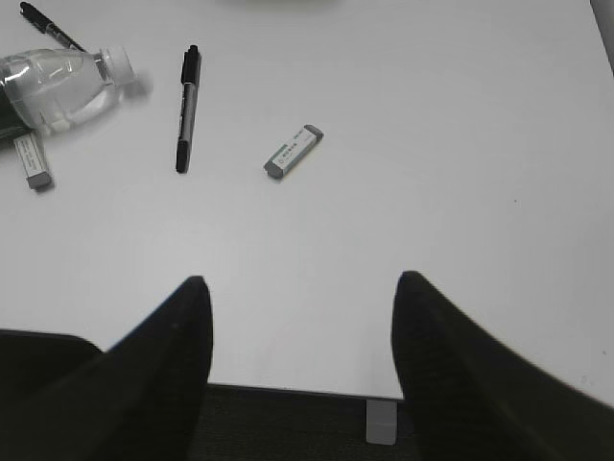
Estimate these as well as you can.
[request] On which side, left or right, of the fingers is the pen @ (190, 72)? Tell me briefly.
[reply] With the gripper as reference, the pen @ (190, 72) sits to the left.
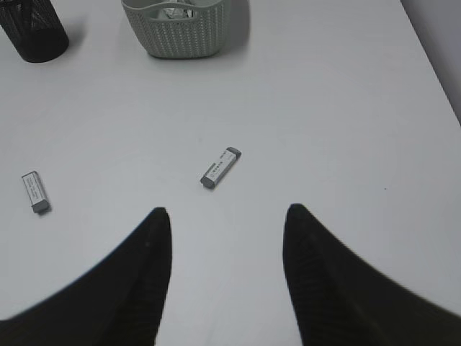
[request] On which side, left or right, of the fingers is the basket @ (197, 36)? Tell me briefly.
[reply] With the gripper as reference, the basket @ (197, 36) sits to the left.
